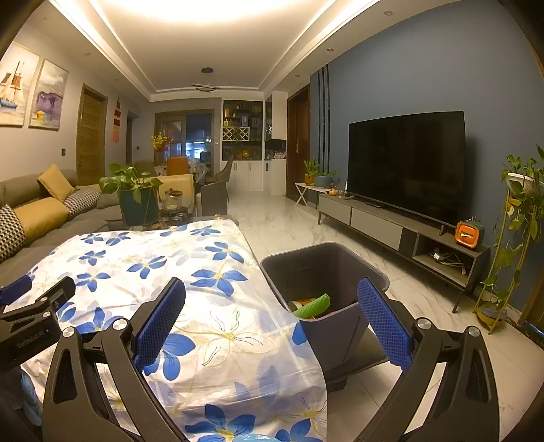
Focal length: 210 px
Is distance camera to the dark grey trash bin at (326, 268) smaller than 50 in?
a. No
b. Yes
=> b.
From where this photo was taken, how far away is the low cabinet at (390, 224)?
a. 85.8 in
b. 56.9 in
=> b.
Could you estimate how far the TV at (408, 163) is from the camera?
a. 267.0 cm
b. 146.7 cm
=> b.
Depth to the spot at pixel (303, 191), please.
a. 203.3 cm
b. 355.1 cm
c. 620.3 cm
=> b.
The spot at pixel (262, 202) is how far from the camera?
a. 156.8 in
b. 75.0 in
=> a.
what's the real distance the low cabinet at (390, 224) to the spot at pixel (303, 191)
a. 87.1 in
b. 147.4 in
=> a.
